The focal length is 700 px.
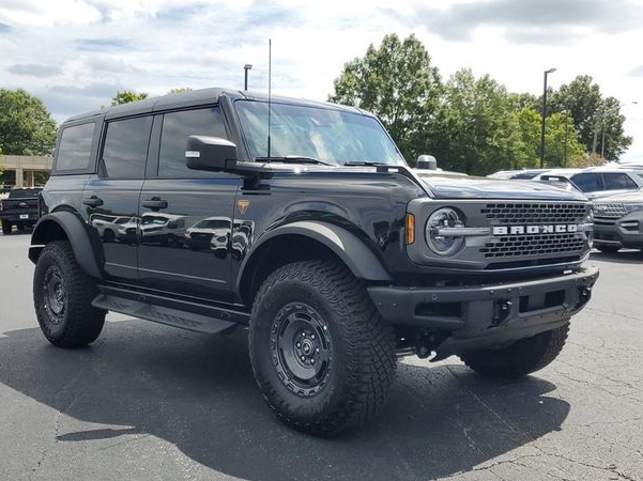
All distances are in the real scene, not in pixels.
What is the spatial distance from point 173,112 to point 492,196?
2.58 m

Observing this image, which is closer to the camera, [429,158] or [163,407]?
[163,407]

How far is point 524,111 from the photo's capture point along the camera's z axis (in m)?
63.1

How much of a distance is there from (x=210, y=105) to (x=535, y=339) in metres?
2.76

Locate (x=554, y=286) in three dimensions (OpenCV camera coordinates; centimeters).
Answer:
(129, 26, 386)

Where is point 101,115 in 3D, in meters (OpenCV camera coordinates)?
(-1.90, -1.07, 6.00)

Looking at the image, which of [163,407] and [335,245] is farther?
[163,407]

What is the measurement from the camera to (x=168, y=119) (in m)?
5.22

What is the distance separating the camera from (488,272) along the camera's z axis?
12.1 ft

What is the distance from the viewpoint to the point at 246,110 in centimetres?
474

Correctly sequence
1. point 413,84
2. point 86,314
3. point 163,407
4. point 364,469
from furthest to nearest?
point 413,84 → point 86,314 → point 163,407 → point 364,469

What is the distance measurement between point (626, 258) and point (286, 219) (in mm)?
10846

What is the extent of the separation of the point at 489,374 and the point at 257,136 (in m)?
2.40

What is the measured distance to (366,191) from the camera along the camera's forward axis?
3706 mm

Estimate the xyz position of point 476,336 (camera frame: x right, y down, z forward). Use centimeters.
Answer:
(79, 49, 356)

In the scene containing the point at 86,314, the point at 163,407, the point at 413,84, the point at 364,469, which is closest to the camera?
the point at 364,469

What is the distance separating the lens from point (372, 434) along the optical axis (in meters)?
3.88

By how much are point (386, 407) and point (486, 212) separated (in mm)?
1448

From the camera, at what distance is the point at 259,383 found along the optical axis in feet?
13.2

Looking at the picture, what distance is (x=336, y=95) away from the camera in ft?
154

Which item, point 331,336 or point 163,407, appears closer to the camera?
point 331,336

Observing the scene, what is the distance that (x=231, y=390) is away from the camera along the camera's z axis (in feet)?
15.5

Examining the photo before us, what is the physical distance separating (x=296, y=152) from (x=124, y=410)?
198 centimetres
